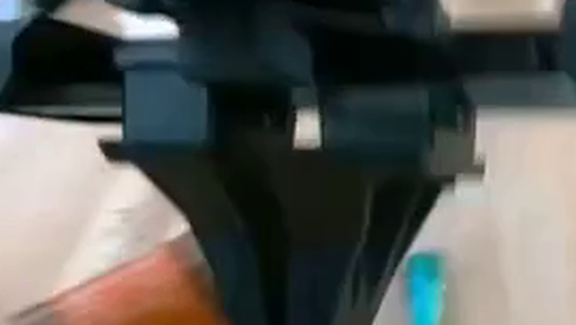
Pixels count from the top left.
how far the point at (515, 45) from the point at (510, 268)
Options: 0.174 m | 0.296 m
0.174 m
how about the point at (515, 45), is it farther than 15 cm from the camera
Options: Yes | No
No
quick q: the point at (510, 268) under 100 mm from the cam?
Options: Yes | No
No
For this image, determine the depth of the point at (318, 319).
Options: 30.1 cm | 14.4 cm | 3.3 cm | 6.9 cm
14.4 cm
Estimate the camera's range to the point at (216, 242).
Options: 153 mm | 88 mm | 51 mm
153 mm
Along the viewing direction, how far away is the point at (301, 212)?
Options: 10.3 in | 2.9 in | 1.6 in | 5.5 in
5.5 in
